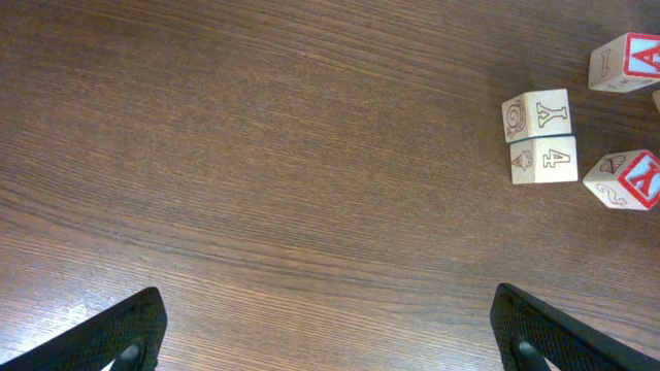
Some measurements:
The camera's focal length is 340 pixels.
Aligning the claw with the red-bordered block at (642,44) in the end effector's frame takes 21.1 centimetres right and 5.9 centimetres up.
